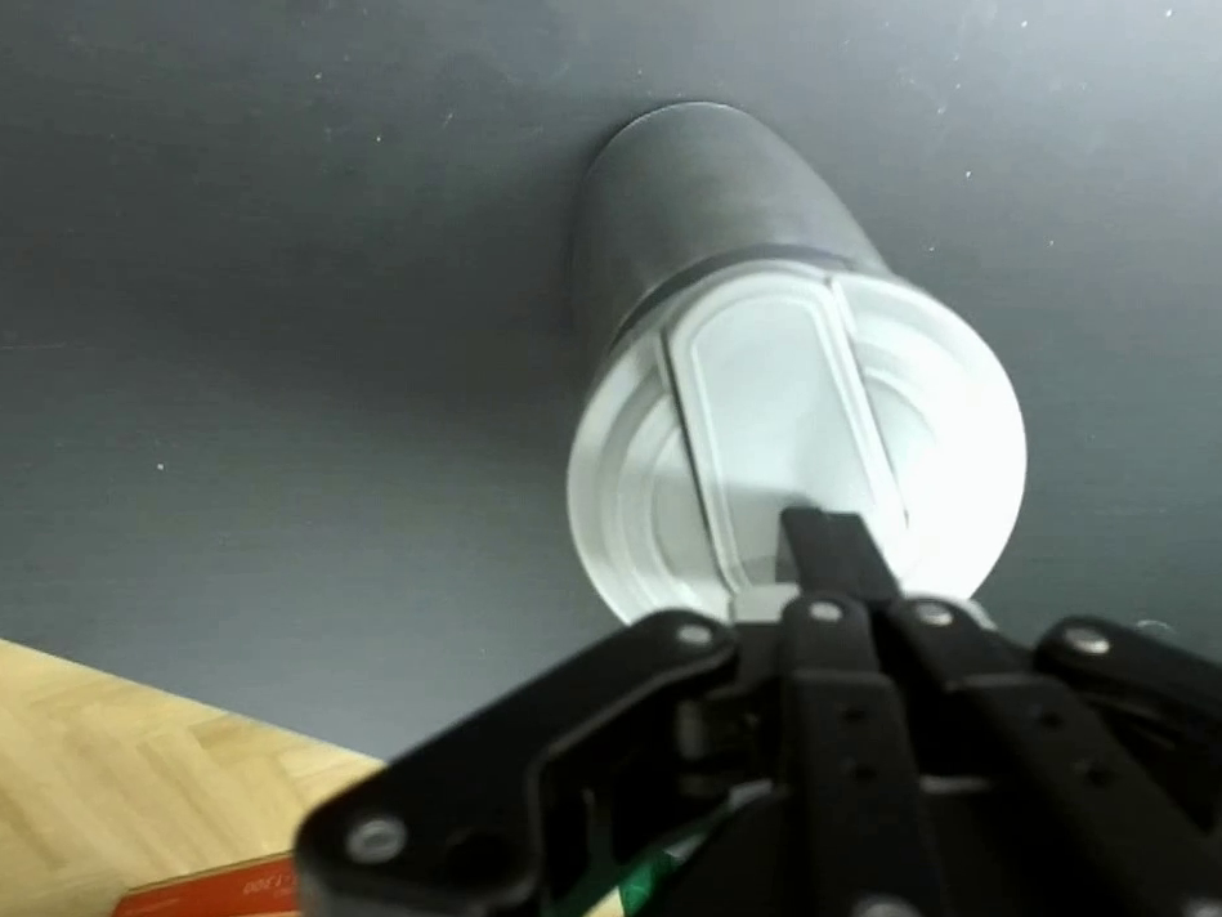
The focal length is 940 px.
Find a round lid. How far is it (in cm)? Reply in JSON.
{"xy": [802, 388], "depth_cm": 18.3}
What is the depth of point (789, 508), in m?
0.171
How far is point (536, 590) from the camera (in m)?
0.469
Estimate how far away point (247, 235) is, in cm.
38.3
